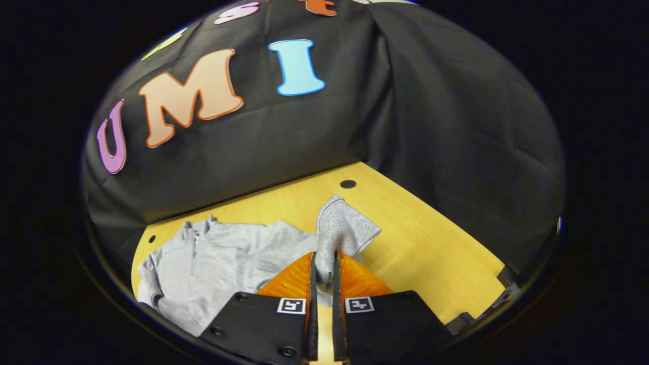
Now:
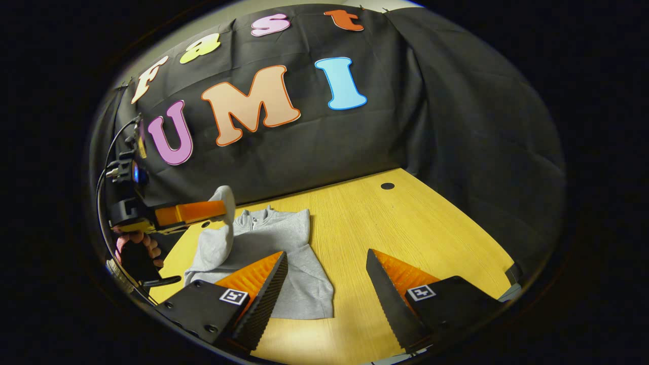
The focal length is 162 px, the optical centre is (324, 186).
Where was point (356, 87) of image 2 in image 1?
[314, 71]
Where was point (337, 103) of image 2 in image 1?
[288, 88]
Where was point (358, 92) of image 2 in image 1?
[316, 76]
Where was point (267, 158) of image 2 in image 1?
[206, 158]
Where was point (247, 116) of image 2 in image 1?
[180, 108]
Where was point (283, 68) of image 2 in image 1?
[230, 51]
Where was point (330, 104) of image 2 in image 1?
[280, 90]
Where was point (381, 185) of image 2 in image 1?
[340, 183]
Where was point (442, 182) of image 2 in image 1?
[407, 176]
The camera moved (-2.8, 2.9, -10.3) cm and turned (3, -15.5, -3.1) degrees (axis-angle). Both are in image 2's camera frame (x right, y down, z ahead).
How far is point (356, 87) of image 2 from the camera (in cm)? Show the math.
Same point in image 1: (314, 71)
Lens distortion: too large to triangulate
Estimated depth: about 57.5 cm
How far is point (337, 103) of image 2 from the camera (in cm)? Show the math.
Same point in image 1: (288, 88)
Lens distortion: too large to triangulate
Estimated depth: about 59.1 cm
